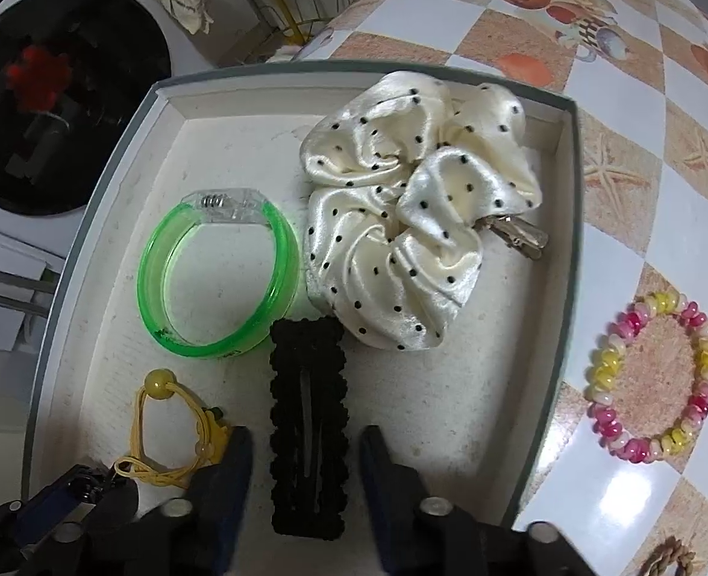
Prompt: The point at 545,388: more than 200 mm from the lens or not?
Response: No.

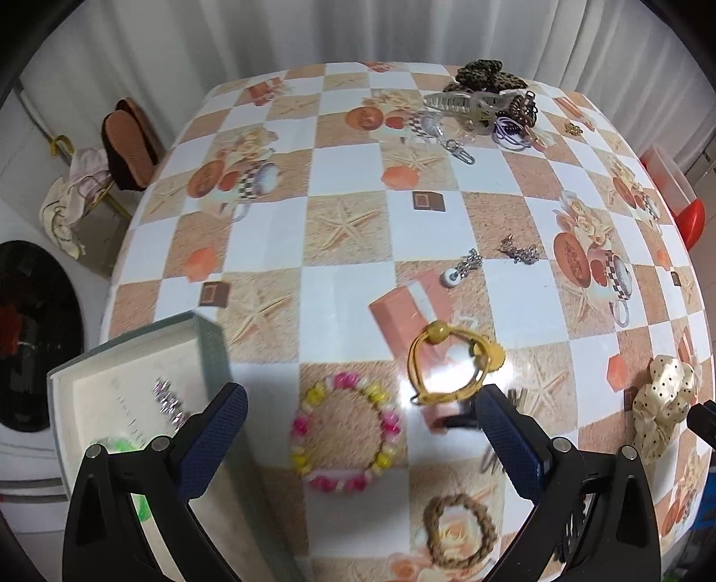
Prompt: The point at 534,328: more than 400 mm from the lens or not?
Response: No.

